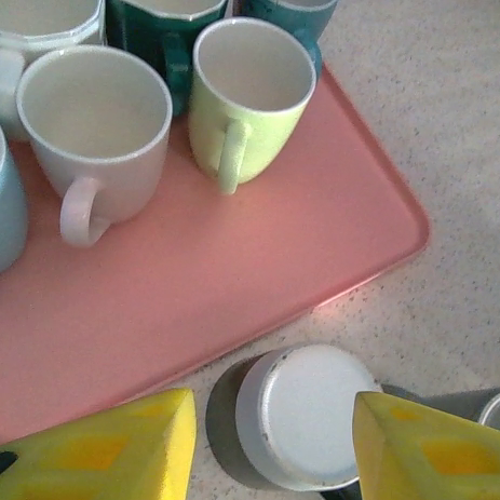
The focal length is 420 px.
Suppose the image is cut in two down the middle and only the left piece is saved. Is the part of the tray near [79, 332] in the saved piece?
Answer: yes
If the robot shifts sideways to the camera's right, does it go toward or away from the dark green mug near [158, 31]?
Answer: away from
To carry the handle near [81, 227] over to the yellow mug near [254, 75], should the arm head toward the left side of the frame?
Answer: no
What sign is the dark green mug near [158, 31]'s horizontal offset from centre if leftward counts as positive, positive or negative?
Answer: positive
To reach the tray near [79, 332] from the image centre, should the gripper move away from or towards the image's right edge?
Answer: away from
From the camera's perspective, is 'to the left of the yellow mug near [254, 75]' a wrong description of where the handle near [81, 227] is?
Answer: no
